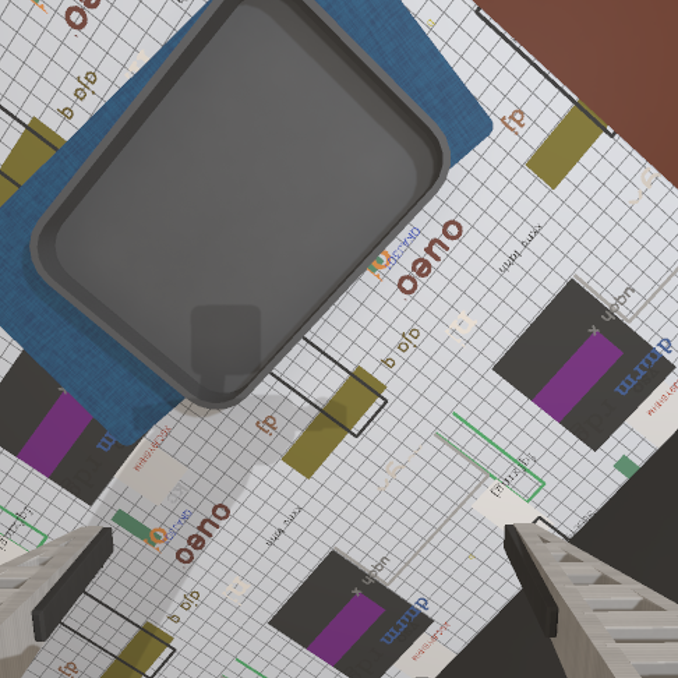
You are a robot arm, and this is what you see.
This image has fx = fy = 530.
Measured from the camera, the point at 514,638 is 615 mm away.
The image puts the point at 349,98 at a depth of 389 mm.
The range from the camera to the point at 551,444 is 453 mm.
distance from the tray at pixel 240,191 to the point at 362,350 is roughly 157 mm
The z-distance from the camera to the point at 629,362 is 435 mm.
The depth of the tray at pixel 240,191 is 407 mm.
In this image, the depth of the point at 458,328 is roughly 432 mm.
